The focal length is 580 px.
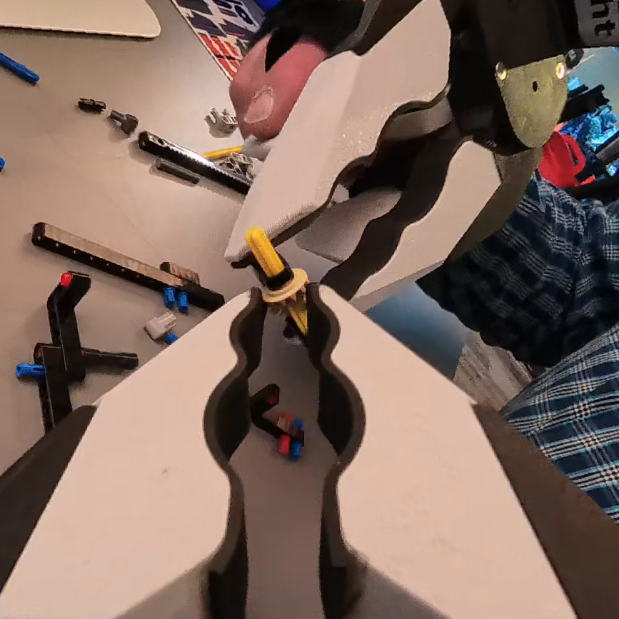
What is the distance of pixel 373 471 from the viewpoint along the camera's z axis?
0.081 m

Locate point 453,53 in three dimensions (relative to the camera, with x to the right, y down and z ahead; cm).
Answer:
(4.7, -8.2, 19.9)

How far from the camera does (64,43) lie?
346 millimetres

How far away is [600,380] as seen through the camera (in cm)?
29.6

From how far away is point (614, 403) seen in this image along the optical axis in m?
0.272

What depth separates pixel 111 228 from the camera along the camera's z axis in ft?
0.938

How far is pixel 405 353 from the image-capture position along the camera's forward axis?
10.8 cm

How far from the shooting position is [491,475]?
0.266 feet

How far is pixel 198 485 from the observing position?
78mm

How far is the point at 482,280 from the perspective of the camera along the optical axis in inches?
15.91
